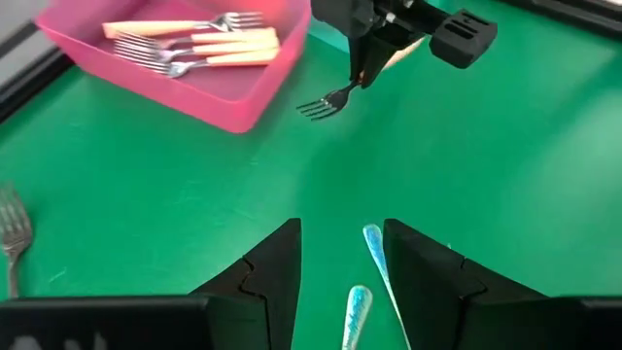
In this photo, which way should my eyes move to go from the shiny iridescent blue fork at pixel column 360, row 297 to the handle at pixel column 148, row 28, right or left? left
Working left-to-right across the frame, which of the shiny iridescent blue fork at pixel column 360, row 297 and the handle at pixel column 148, row 28 gets handled last, the handle at pixel column 148, row 28 or the shiny iridescent blue fork at pixel column 360, row 297? the shiny iridescent blue fork
If you swept your eyes up from the bottom edge of the picture, which of the handle at pixel column 148, row 28 or the shiny iridescent blue fork at pixel column 360, row 297 would you come to first? the shiny iridescent blue fork
